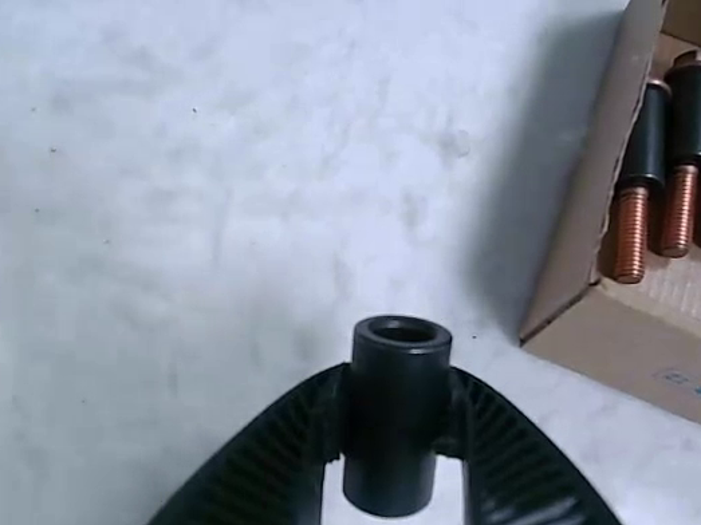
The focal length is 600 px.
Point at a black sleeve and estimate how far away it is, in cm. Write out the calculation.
Location: (396, 421)
Opposite edges: (346, 414), (447, 418)
Size in pixels = sqrt((447 - 346)^2 + (418 - 414)^2) = 101 px
True size: about 2.1 cm
Distance = focal length * true size / size in pixels = 600 * 2.1 / 101 = 12.5 cm
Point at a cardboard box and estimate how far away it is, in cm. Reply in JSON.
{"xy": [621, 335], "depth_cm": 15.4}
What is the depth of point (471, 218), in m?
0.20
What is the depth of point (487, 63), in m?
0.23
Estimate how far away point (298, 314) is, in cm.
18.3
